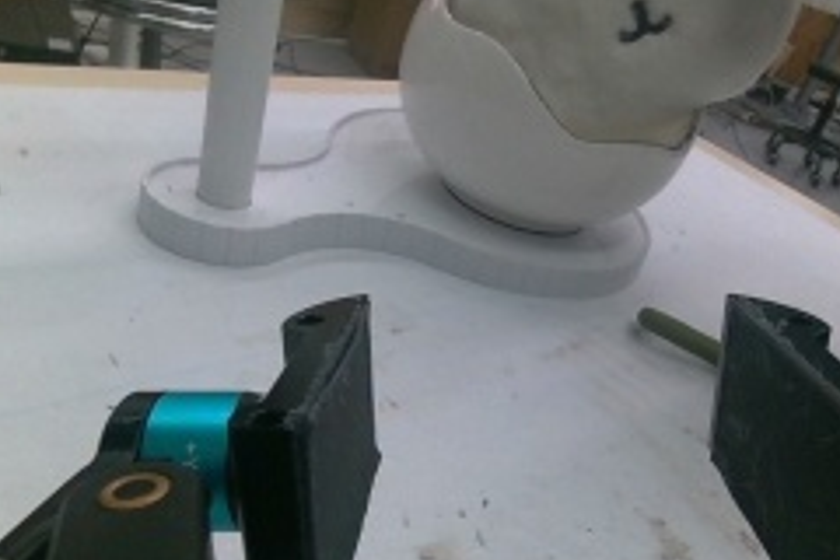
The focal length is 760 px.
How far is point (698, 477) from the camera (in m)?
0.262
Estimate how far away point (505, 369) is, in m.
0.278
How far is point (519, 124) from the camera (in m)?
0.297
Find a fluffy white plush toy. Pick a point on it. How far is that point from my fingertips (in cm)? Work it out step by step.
Where the fingertips would meet: at (544, 400), depth ≈ 11.4 cm
Fluffy white plush toy: at (589, 29), depth ≈ 28.9 cm
Forward = object depth - fingertip depth = 28.9 - 11.4 = 17.5 cm
Right of the fingertips ≈ 3.2 cm
Down from the fingertips ≈ -13.0 cm
Distance = √(forward² + right² + down²) = √(17.5² + 3.2² + (-13.0)²) = 22.0 cm
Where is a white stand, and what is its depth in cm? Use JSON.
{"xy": [393, 215], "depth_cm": 32.0}
